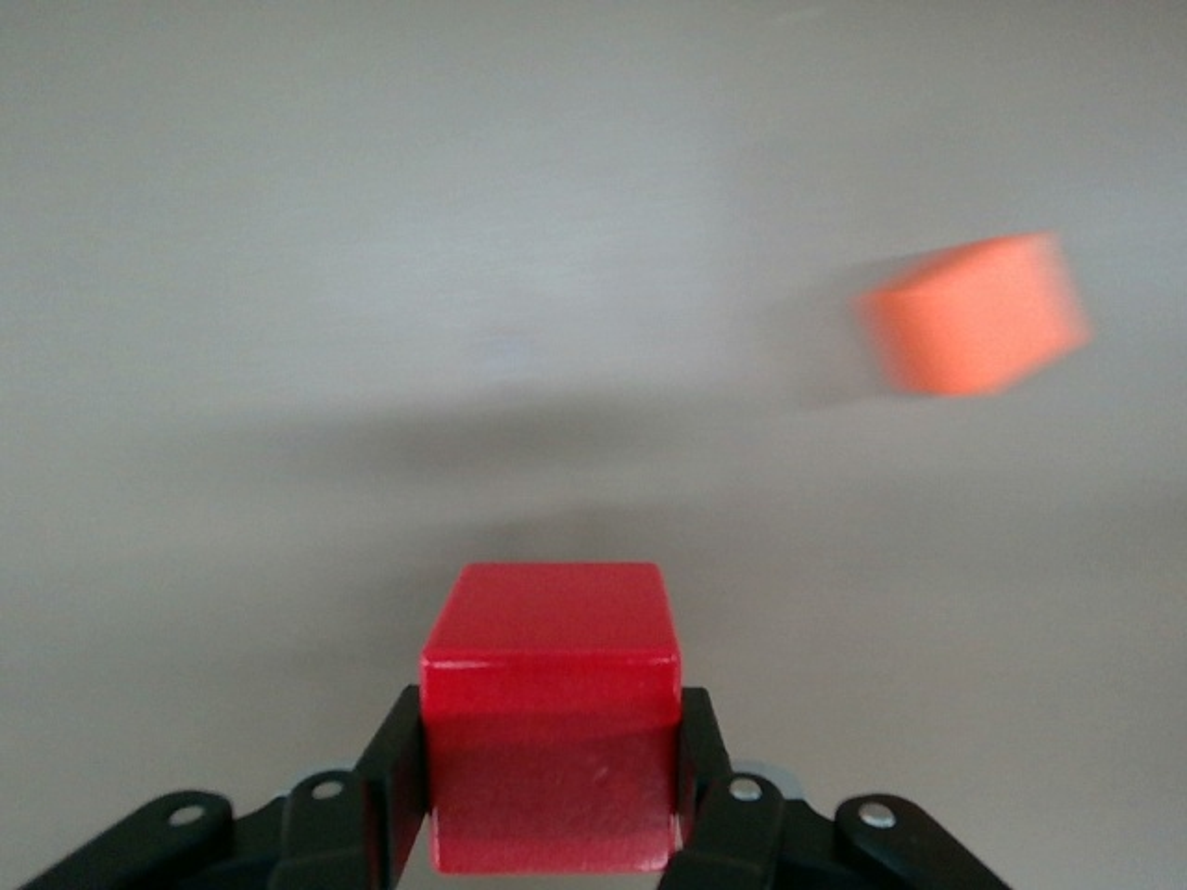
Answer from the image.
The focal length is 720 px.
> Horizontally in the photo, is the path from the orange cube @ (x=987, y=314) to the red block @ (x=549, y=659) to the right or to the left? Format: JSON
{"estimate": "left"}
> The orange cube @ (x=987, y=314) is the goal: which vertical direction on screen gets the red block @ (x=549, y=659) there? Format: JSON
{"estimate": "up"}
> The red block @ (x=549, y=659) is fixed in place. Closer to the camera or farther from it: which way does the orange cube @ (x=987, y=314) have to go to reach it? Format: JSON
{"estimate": "closer"}
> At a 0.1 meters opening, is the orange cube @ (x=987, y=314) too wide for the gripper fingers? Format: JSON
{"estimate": false}
